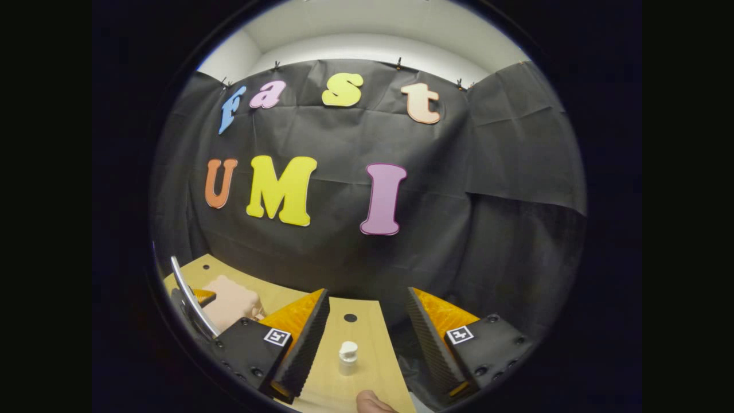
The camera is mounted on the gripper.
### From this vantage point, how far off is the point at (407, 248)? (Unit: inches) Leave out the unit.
32.0

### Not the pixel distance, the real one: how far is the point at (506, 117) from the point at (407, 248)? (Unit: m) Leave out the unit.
0.871

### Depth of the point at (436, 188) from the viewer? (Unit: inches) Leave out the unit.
30.8

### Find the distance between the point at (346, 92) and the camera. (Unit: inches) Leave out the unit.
26.6

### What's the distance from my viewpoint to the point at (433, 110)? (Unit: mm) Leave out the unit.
726

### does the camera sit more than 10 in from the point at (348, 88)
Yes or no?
Yes.

